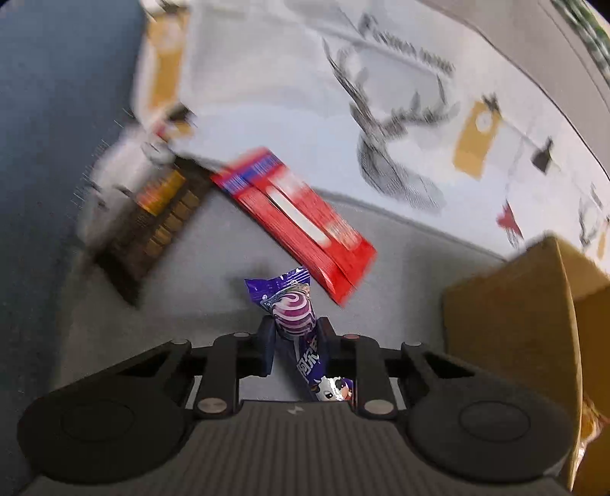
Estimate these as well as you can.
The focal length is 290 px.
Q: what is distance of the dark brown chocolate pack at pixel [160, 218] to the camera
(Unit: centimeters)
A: I'd say 18.8cm.
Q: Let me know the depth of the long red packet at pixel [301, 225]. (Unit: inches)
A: It's 8.9in away.
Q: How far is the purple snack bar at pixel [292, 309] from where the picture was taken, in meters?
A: Depth: 0.129m.
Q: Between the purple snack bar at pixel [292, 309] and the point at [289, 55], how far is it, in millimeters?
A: That's roughly 288mm.
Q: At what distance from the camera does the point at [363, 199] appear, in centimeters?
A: Roughly 27.3cm.
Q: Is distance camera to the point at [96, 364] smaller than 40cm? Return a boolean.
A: True
